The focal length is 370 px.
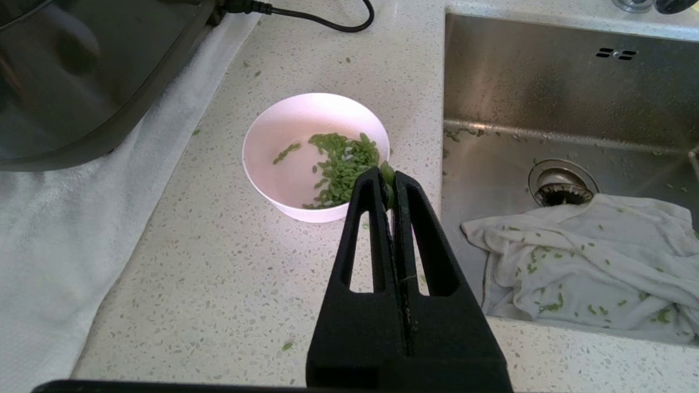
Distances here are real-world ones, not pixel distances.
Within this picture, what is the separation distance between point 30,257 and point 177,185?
4.79 inches

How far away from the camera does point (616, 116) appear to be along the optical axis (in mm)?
572

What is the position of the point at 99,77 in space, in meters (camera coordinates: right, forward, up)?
(-0.170, 0.252, 0.081)

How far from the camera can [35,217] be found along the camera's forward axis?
1.006ft

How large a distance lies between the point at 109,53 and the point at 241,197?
0.139 m

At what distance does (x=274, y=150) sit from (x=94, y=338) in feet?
0.641

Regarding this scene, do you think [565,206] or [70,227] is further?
[565,206]

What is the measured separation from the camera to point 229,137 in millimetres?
356

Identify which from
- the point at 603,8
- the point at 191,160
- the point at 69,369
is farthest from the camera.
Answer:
the point at 603,8

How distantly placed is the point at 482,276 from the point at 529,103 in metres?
0.286

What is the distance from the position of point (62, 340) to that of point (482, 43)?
0.561 metres

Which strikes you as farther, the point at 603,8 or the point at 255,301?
the point at 603,8

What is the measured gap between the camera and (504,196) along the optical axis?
56.0 centimetres

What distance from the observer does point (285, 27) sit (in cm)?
44.3

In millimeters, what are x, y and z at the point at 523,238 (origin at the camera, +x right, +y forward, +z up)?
(233, 492, -57)

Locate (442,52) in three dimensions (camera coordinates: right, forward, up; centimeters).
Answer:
(10.6, 42.4, 16.6)

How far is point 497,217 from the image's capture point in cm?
53.3

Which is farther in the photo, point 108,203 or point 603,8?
point 603,8

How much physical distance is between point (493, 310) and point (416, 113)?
0.898 feet

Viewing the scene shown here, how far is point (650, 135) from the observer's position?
0.590 m

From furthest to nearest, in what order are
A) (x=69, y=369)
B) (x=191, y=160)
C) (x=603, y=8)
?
(x=603, y=8)
(x=191, y=160)
(x=69, y=369)

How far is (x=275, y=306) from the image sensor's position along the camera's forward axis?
0.275 metres

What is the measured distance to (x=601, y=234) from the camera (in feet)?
1.666
